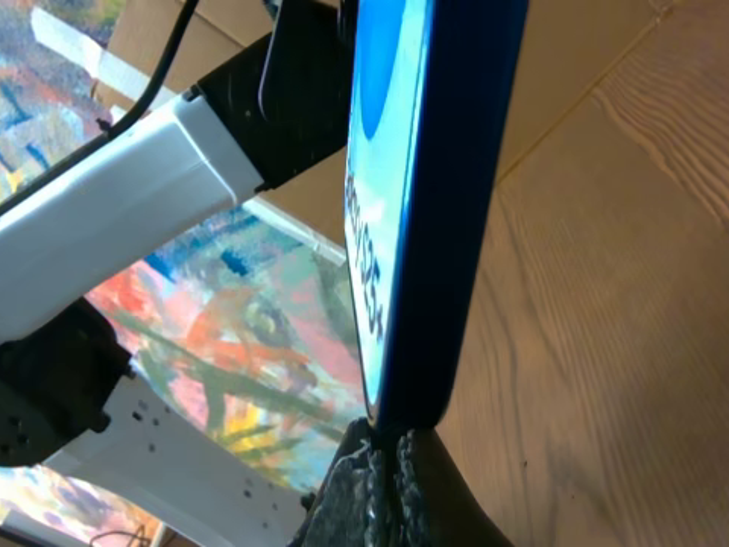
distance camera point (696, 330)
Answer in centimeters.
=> Close to 37.5 centimeters.
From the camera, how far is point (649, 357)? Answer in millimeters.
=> 398 millimeters from the camera.
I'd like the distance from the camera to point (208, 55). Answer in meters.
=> The camera is 0.704 meters from point (208, 55).
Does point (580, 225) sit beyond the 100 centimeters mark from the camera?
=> No
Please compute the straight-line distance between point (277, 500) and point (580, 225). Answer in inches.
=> Around 16.9 inches.
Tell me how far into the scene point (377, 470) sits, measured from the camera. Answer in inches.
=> Close to 2.8 inches.
